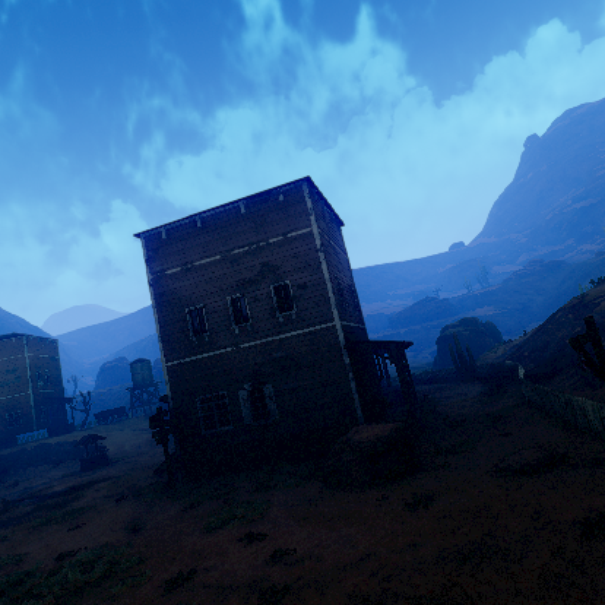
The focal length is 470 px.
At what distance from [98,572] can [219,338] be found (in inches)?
399

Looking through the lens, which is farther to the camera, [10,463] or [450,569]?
[10,463]

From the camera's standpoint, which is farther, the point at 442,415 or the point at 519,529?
the point at 442,415

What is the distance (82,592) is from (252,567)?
12.9 feet

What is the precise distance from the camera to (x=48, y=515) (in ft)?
64.9

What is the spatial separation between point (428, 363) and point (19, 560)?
59.5m

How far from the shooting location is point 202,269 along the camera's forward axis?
66.7 feet

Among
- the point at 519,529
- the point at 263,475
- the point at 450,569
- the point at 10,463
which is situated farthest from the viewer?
the point at 10,463

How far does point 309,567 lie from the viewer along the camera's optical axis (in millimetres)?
8731

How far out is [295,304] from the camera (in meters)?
19.1

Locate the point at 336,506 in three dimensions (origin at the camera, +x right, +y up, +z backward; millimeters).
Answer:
(834, -5114, -12005)

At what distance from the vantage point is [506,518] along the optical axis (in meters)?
9.05

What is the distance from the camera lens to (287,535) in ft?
35.1

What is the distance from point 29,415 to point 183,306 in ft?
124

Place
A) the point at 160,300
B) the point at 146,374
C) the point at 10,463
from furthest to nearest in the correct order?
the point at 146,374, the point at 10,463, the point at 160,300

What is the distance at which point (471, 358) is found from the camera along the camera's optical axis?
32.0 m

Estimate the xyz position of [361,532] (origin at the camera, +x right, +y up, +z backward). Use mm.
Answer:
(1197, -4739, -9891)

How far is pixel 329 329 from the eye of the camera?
1871cm

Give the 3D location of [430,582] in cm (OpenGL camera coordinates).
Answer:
(192, -422, -731)

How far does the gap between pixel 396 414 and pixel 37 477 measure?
30963 millimetres

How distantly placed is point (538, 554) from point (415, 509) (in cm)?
331

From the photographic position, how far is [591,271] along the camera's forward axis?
3037 inches

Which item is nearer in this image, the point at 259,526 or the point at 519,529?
the point at 519,529
